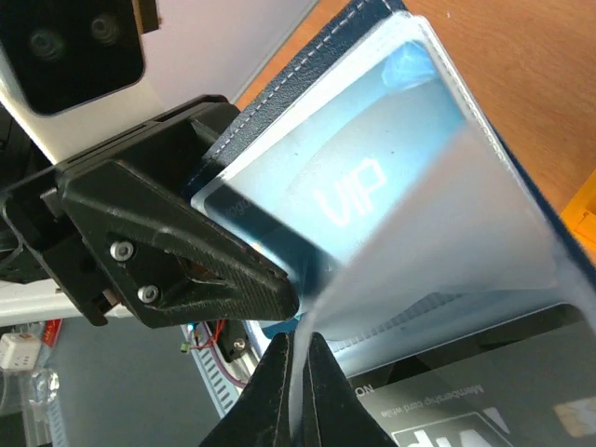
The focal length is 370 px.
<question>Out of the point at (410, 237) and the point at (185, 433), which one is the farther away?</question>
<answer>The point at (185, 433).</answer>
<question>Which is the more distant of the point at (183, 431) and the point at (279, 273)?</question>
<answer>The point at (183, 431).</answer>
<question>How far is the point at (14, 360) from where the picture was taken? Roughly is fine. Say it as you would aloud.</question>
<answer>Seventy centimetres.</answer>
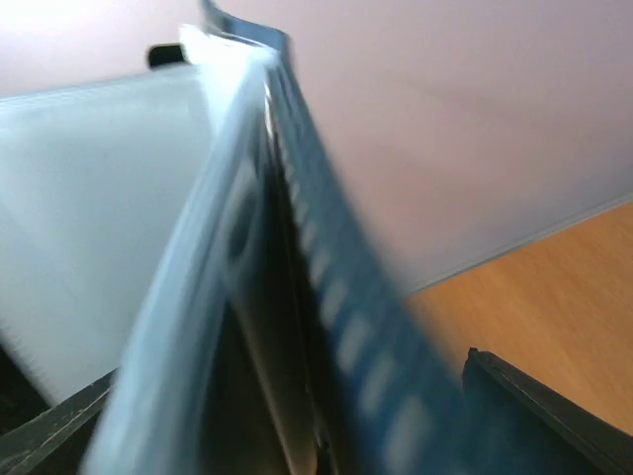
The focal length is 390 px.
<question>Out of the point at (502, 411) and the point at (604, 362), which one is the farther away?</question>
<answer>The point at (604, 362).</answer>
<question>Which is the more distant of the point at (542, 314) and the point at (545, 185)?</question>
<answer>The point at (545, 185).</answer>
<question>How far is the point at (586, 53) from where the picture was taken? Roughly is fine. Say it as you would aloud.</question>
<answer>Fifty-nine centimetres.</answer>
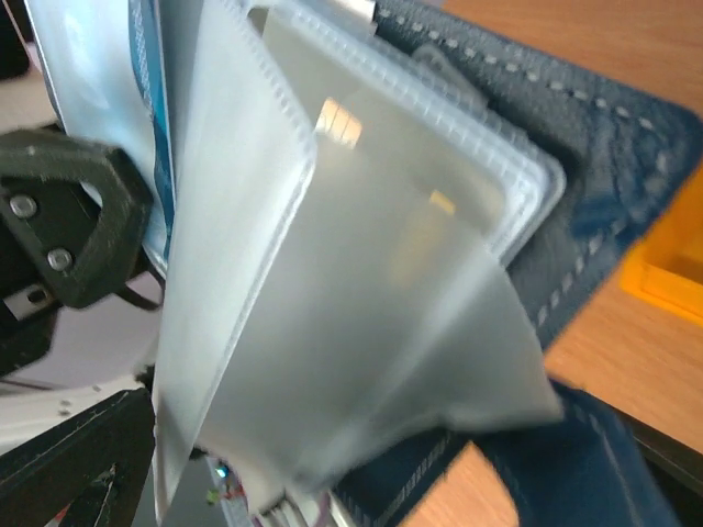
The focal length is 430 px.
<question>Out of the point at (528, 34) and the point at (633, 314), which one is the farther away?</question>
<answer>The point at (528, 34).</answer>
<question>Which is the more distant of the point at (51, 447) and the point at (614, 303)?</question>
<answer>The point at (614, 303).</answer>
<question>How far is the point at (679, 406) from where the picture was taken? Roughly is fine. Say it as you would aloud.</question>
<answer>Twenty-nine centimetres.</answer>
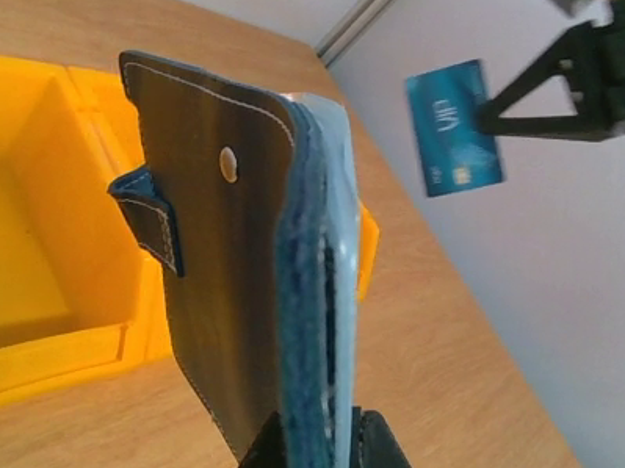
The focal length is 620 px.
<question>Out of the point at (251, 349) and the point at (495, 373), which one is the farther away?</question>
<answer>The point at (495, 373).</answer>
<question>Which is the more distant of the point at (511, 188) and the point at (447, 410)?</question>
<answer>The point at (511, 188).</answer>
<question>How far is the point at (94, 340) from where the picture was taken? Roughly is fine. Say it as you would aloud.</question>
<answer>Thirty-two centimetres.</answer>
